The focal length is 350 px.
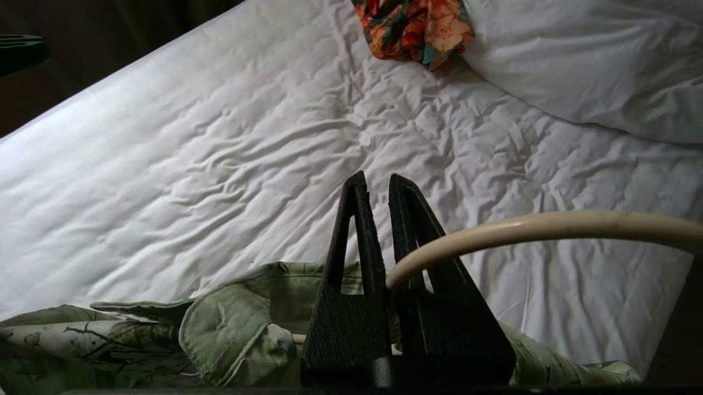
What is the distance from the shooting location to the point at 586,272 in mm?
622

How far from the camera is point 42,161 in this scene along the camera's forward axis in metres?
0.654

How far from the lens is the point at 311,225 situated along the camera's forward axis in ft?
2.103

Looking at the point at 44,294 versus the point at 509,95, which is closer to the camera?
the point at 44,294

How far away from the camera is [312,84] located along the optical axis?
31.64 inches

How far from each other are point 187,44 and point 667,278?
3.690 ft

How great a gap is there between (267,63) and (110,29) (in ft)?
3.649

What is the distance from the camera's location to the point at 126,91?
0.750m

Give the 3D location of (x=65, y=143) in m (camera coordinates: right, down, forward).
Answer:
(-0.558, -0.106, 0.676)

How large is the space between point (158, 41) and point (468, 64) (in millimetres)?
1453

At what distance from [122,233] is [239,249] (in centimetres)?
20.6

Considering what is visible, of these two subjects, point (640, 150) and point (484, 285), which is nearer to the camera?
point (484, 285)

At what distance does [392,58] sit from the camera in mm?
863

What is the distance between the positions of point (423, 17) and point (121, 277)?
2.623 feet

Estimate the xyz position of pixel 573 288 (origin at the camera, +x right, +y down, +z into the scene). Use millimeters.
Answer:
(385, 157, 606)

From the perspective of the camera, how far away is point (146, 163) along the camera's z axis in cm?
67.3

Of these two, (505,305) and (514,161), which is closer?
(505,305)

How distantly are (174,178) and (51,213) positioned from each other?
20.9 centimetres

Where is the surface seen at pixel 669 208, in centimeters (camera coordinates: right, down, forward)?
(64.3, 2.2, 70.1)

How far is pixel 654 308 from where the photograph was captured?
0.613m

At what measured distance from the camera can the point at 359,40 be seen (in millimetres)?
884
